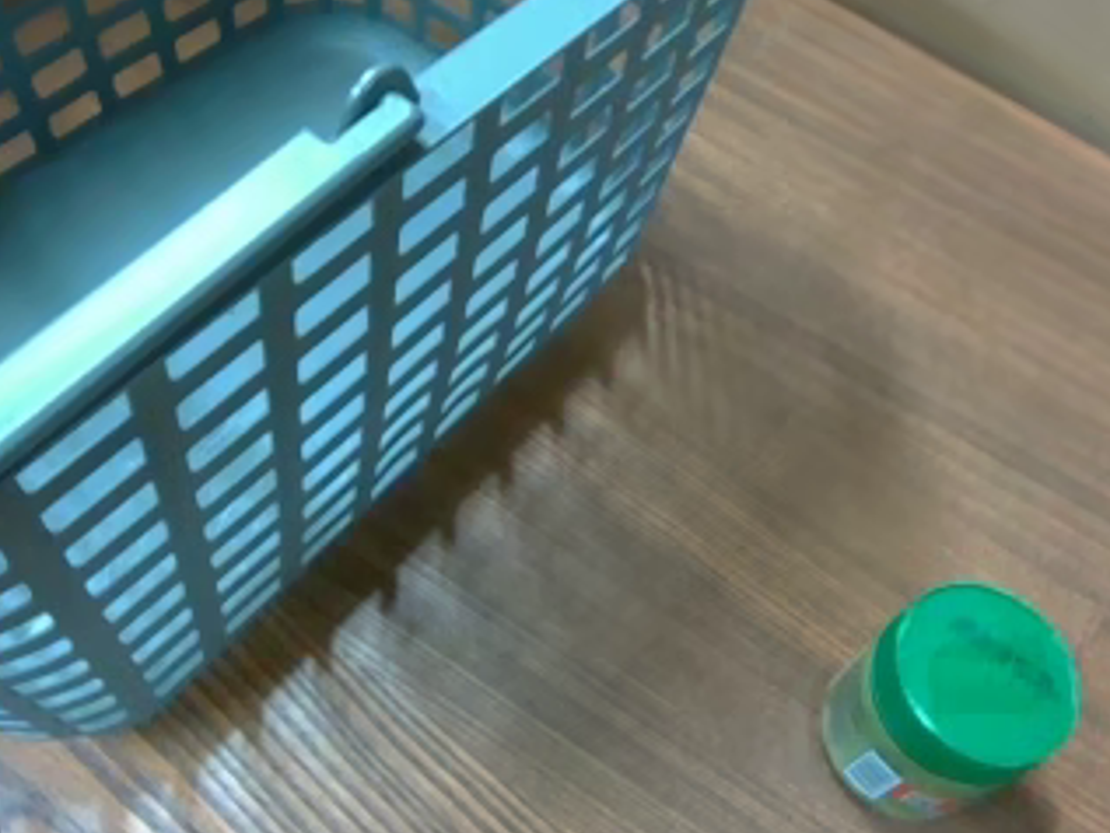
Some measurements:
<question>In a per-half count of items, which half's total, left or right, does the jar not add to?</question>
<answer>left</answer>
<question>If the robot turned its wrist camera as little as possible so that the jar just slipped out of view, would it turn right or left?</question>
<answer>left</answer>
